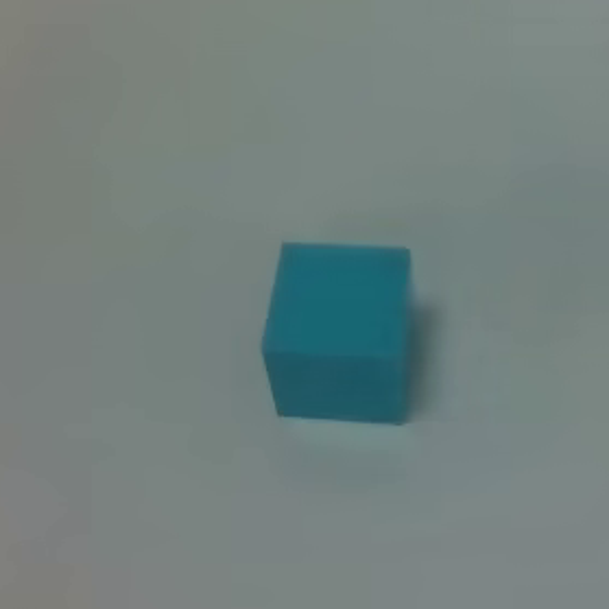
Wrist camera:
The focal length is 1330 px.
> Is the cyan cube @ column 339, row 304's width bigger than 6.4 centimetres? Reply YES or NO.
NO
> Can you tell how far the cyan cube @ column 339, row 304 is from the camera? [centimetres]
39.1
